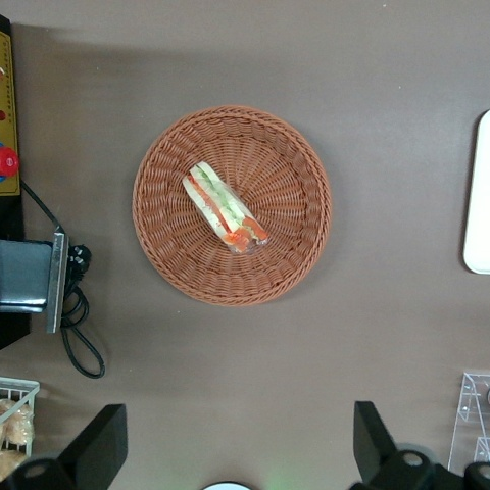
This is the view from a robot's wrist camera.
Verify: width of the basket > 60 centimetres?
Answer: no
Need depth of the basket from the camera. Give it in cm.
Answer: about 59.9 centimetres
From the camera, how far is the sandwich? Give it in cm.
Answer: about 57.1 centimetres
